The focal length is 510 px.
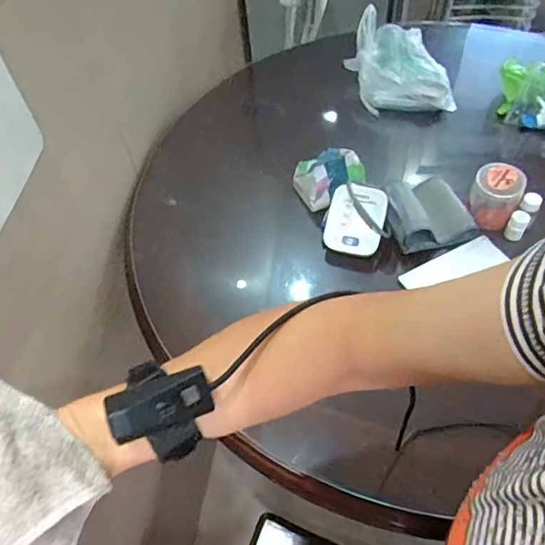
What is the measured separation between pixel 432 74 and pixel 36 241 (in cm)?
92.9

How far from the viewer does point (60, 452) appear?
1.140 feet

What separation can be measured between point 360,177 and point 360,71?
0.356 meters

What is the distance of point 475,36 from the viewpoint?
1.362 metres

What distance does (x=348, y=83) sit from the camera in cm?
119.5

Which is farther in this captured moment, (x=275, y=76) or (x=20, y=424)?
(x=275, y=76)

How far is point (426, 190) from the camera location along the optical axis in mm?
1007

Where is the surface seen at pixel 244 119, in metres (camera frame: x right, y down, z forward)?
(-0.075, -0.404, 1.342)

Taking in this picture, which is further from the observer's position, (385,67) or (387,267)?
(385,67)

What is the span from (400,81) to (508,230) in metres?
0.441

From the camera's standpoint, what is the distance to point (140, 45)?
5.681 ft

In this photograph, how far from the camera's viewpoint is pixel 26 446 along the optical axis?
33.3 centimetres

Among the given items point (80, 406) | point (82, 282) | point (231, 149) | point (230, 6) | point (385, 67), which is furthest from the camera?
point (230, 6)

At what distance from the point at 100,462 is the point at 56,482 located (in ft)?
0.108

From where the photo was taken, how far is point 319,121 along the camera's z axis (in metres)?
1.301

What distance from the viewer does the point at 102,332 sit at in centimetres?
93.8

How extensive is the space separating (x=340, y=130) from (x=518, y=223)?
0.527m

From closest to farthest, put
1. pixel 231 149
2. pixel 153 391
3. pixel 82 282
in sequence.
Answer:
pixel 153 391
pixel 82 282
pixel 231 149

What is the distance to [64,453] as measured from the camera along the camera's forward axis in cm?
34.8

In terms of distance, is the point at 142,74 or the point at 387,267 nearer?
the point at 387,267

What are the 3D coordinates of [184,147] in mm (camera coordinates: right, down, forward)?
(-244, -348, 1408)

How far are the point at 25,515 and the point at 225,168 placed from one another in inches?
48.18

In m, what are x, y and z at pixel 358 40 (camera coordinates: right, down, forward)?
(0.205, -0.558, 1.230)
